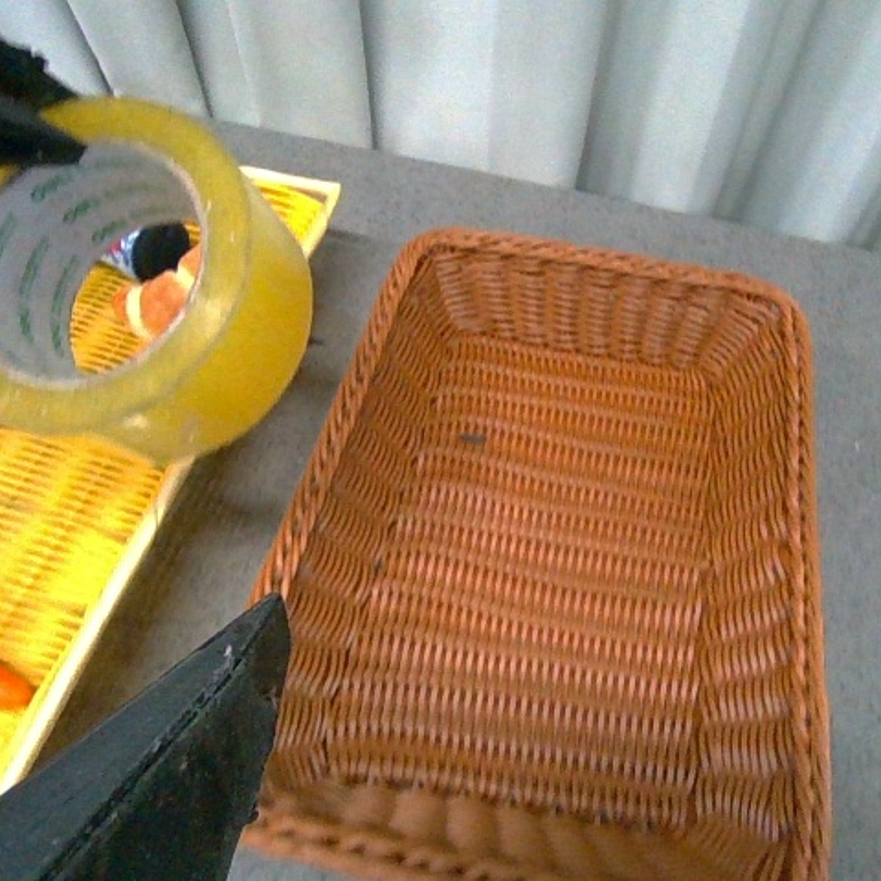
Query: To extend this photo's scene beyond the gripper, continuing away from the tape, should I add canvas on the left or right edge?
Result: right
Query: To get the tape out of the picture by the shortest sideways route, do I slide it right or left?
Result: left
